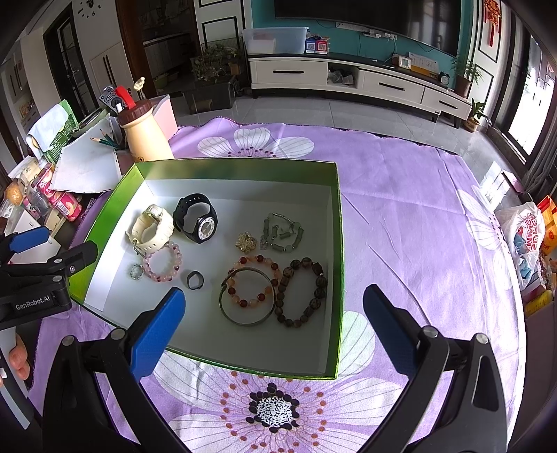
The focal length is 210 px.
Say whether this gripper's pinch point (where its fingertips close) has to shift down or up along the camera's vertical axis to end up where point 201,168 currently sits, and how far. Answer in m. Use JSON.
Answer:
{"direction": "up", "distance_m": 0.109}

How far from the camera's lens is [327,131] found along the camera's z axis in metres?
0.396

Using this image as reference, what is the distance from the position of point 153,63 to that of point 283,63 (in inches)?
78.91

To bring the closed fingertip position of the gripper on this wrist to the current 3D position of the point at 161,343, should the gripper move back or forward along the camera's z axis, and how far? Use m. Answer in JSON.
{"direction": "back", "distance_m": 0.055}

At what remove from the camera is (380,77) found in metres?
1.210

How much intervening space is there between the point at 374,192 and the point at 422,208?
0.084 meters

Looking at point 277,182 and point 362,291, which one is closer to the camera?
point 362,291

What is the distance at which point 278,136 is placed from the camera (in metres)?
0.387

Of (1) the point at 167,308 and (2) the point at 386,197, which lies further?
(2) the point at 386,197

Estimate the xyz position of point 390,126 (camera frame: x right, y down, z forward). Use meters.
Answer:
(0.837, -0.726, 1.274)

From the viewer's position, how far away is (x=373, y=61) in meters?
1.207

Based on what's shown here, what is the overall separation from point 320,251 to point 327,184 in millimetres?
78

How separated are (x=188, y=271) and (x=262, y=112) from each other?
4.815ft

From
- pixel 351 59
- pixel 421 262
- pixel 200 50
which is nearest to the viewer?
pixel 421 262

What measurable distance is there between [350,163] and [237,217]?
20.8 centimetres

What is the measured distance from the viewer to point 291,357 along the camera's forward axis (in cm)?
17.3

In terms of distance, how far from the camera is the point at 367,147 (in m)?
0.364

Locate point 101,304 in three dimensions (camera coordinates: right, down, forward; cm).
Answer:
(-22.7, 10.1, 19.6)

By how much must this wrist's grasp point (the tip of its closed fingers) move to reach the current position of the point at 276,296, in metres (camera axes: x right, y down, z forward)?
(0.000, 0.034, 0.080)

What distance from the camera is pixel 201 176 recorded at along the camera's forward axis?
0.261 m

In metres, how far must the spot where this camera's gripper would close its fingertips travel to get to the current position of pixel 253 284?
0.096

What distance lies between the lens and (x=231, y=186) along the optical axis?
0.270 m

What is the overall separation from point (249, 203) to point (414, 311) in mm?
247

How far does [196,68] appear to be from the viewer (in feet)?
4.454

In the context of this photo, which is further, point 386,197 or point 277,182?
point 386,197

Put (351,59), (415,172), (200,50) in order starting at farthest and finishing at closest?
1. (200,50)
2. (351,59)
3. (415,172)

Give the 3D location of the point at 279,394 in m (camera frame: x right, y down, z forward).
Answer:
(0.003, 0.155, 0.154)
